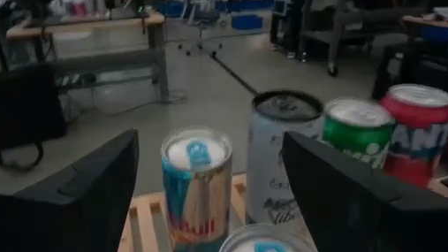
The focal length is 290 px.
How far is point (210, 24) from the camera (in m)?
4.69
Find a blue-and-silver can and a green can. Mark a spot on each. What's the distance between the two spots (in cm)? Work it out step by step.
Blue-and-silver can: at (195, 187), depth ≈ 19.3 cm
Green can: at (358, 126), depth ≈ 25.2 cm
Difference in the image plane ≈ 14.9 cm
Depth difference = 25.2 - 19.3 = 5.9 cm
Distance = √(difference in the image plane² + depth difference²) = √(14.9² + 5.9²) = 16.0 cm
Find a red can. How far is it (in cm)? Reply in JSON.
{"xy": [421, 134], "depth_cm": 28.8}
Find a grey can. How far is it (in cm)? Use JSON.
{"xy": [268, 158], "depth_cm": 21.6}
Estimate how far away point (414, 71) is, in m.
2.36
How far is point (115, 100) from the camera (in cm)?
303.6
